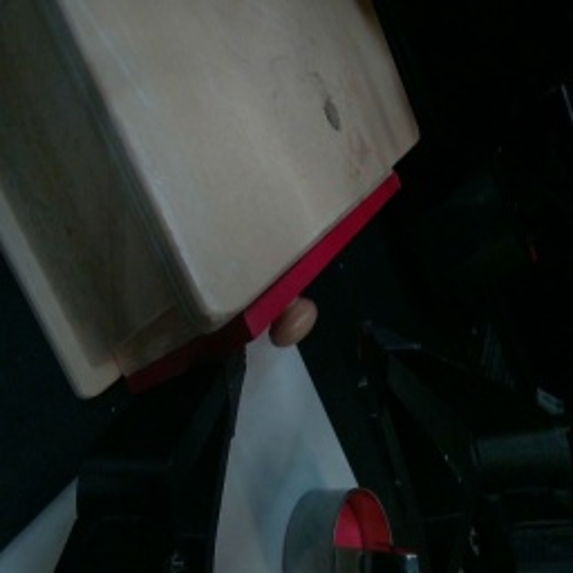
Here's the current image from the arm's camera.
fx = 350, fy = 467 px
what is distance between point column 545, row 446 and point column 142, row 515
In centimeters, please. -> About 8.2 cm
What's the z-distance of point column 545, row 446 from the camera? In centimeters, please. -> About 7.1 cm
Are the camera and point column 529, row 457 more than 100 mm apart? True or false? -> False
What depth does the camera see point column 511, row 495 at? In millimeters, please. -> About 70 mm
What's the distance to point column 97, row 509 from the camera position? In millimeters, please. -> About 69 mm
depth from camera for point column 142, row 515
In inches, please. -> About 2.7 in
